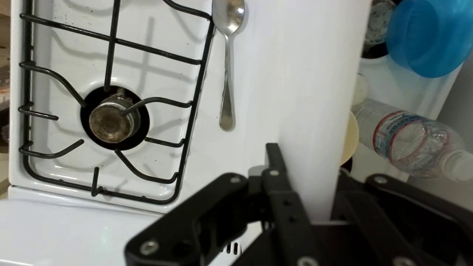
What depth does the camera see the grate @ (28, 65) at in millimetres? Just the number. 344
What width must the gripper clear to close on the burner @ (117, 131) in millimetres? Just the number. 101
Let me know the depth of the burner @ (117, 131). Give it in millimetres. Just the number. 401
